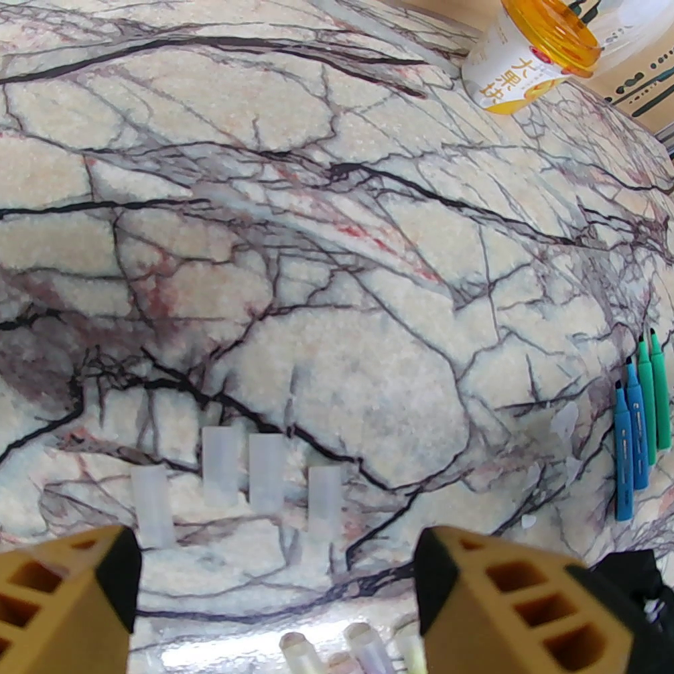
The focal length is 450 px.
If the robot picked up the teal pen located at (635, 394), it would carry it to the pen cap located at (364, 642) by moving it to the left in the frame.
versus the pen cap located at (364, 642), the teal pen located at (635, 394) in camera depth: farther
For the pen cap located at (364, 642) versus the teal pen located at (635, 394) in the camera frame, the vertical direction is down.
